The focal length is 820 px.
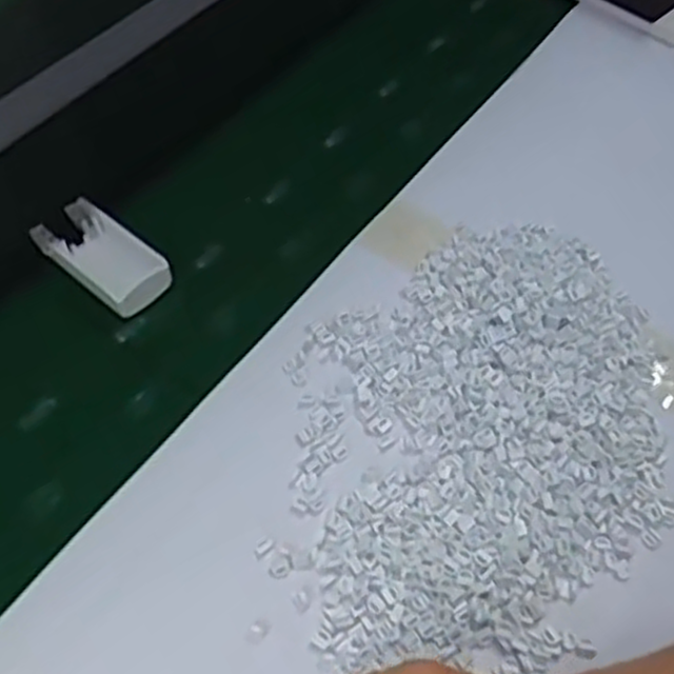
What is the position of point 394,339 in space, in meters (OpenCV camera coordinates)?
(0.038, 0.002, 0.544)

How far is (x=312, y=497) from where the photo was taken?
488 mm

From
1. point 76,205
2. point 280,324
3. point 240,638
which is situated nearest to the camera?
point 240,638

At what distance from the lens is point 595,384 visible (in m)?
0.508

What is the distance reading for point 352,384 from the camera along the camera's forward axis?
0.525 meters

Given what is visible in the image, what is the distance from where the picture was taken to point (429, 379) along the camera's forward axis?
525 millimetres

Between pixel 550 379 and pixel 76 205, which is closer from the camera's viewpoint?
pixel 550 379

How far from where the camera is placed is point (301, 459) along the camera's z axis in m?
0.500

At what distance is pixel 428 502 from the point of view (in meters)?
0.476

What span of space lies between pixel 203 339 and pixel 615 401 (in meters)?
0.275

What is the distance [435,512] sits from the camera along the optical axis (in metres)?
0.472

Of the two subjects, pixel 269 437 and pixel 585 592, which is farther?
pixel 269 437

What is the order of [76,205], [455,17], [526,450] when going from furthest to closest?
[455,17] > [76,205] > [526,450]

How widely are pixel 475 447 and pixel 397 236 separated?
17.0 cm

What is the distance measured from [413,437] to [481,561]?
86mm

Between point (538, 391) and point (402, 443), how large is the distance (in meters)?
0.092

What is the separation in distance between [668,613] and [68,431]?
14.53 inches

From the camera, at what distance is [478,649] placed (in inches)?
17.20

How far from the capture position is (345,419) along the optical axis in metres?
0.513

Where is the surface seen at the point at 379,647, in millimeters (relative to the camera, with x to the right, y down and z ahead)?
(23, 160, 438)

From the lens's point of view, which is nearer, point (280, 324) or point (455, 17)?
point (280, 324)

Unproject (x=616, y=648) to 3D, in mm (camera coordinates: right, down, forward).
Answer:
(148, 164, 439)

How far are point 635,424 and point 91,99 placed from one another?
1.711 feet
